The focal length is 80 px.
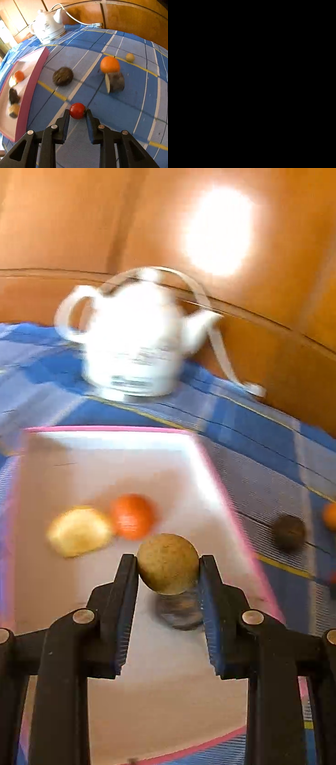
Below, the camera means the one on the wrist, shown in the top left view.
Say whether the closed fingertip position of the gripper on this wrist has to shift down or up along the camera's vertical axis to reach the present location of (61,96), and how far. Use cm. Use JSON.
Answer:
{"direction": "up", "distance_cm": 2.2}

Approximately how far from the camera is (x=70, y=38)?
290 mm

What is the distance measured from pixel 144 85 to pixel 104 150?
0.155m

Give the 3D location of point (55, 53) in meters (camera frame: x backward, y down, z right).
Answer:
(-0.244, -0.106, -0.095)

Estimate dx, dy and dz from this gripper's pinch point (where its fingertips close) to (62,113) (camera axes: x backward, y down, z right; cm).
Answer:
(-0.7, 0.6, -2.9)

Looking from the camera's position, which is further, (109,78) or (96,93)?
(96,93)

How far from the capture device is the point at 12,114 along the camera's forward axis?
111 mm

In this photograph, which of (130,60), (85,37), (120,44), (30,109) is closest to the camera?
(30,109)

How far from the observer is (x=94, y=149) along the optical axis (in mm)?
90

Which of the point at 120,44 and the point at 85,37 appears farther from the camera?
the point at 85,37

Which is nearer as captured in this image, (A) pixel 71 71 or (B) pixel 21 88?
(A) pixel 71 71

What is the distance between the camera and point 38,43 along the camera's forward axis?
14.72 inches

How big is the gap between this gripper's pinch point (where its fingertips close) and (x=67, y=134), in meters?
0.043

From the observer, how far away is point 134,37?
23.9cm

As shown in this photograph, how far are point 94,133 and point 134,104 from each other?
0.098m

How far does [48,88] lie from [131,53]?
221 millimetres

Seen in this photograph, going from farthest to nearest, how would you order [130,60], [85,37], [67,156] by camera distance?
[85,37], [130,60], [67,156]

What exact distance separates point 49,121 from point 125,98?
0.145 metres

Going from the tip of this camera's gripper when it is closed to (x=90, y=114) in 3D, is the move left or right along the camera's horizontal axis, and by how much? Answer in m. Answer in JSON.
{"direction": "right", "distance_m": 0.018}

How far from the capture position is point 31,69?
22.6 cm

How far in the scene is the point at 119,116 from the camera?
0.378 ft

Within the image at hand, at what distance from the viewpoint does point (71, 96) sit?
0.491 ft

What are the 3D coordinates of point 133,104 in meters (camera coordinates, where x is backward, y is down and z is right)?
(-0.121, 0.035, 0.092)

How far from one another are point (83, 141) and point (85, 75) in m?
0.129

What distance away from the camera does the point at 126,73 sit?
0.159 metres

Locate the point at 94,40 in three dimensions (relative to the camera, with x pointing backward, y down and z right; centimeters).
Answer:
(-25.1, -15.6, 4.0)

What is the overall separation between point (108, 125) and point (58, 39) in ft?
1.266
